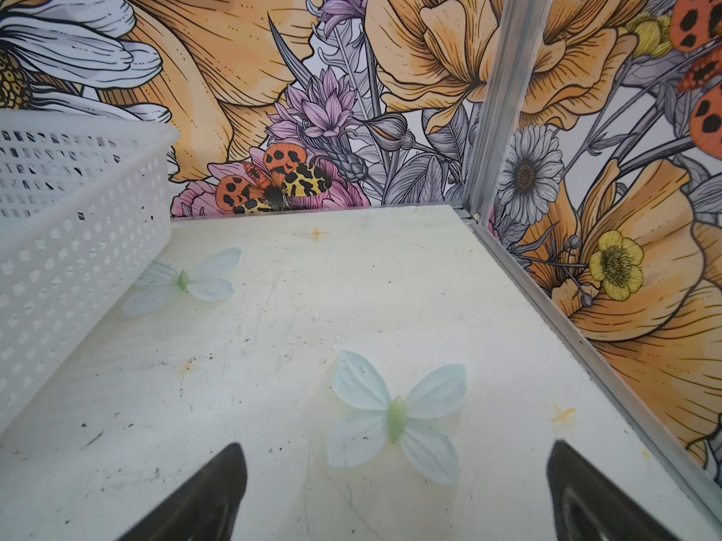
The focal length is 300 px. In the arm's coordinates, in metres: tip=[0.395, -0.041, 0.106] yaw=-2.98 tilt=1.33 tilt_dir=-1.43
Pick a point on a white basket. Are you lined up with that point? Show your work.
White basket: pixel (66, 241)
Going straight down, the gripper lands: below the picture
Error right in the picture ≈ -0.204 m
Error up in the picture ≈ 0.127 m
Picture right, in the arm's axes = (cos(yaw), sin(yaw)) = (cos(-2.98), sin(-2.98)) = (-0.987, -0.161)
Picture up, in the arm's axes = (-sin(yaw), cos(yaw)) = (0.161, -0.987)
Move = error right * picture right + error up * picture up = -0.204 * (-0.987, -0.161) + 0.127 * (0.161, -0.987) = (0.222, -0.093) m
New position = tip + move = (0.395, -0.041) + (0.222, -0.093) = (0.617, -0.134) m
Length of the move = sqrt(0.222^2 + (-0.093)^2) = 0.241 m
Lined up (within 0.02 m)? 0.241 >= 0.02, so no
